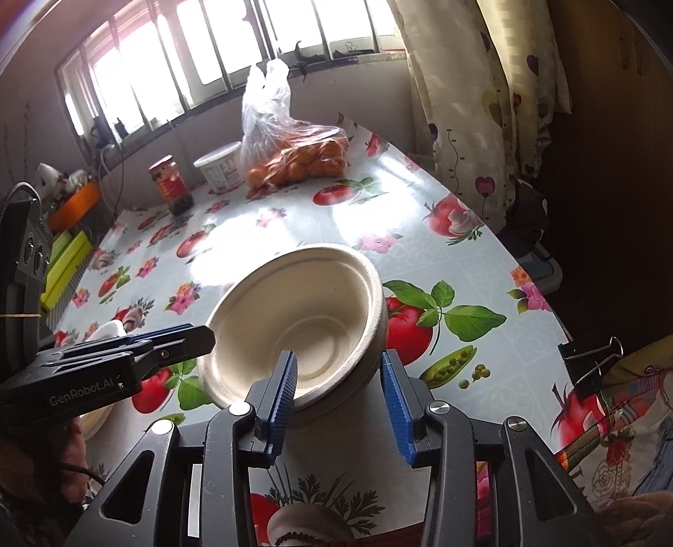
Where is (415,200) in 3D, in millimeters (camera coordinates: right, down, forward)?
(103, -97, 330)

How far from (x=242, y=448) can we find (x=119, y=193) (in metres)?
0.964

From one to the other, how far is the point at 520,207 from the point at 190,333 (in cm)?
68.3

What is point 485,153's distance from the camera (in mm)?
408

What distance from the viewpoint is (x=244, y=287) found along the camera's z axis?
200 mm

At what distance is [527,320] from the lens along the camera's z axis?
0.175 m

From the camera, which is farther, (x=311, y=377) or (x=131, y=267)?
(x=131, y=267)

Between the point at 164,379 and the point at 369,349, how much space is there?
0.223 m

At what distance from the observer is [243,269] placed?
30.8 centimetres

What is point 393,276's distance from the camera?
0.246 metres

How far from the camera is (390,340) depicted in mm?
197

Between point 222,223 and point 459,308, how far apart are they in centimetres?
38.5

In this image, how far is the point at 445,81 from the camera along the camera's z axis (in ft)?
1.229

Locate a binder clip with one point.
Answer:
(592, 358)

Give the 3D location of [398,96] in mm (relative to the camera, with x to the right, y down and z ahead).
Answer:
(174, -501, 615)

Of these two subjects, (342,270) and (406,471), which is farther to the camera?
(342,270)

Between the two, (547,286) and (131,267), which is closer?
(131,267)

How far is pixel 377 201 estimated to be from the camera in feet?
1.148
